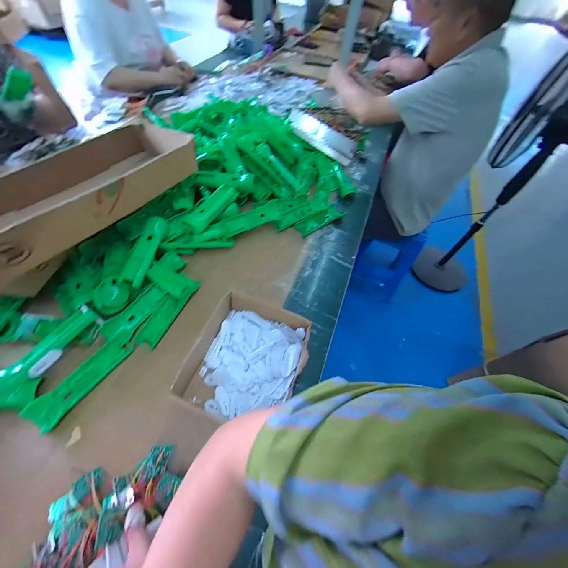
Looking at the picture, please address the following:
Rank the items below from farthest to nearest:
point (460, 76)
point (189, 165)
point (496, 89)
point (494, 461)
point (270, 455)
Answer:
1. point (460, 76)
2. point (496, 89)
3. point (189, 165)
4. point (270, 455)
5. point (494, 461)

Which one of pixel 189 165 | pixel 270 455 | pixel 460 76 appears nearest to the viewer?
pixel 270 455

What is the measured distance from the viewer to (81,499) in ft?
1.09

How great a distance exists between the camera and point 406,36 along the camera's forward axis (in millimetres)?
1491

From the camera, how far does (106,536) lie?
0.28m

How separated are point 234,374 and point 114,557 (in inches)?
9.41

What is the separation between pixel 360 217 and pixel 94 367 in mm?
731

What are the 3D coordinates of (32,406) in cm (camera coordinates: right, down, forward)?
(-38.9, 19.0, 38.2)

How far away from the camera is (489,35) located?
619 mm

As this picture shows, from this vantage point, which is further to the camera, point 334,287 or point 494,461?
point 334,287

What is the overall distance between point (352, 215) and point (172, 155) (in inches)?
19.85

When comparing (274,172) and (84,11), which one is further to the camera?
(84,11)

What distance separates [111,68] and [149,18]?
39.1cm

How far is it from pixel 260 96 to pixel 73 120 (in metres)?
1.07

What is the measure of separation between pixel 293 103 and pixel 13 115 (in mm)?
977

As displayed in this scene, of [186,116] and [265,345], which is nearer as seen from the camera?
[265,345]

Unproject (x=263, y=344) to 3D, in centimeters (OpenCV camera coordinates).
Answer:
(-3.8, 11.3, 46.2)

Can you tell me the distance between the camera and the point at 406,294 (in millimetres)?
1639

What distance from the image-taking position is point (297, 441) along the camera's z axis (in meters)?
0.19

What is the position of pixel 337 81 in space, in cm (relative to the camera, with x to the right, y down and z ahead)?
(19.6, -73.5, 89.8)

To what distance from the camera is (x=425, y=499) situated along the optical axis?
0.12 metres

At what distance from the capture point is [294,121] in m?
0.84

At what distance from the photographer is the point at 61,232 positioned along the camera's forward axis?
389mm
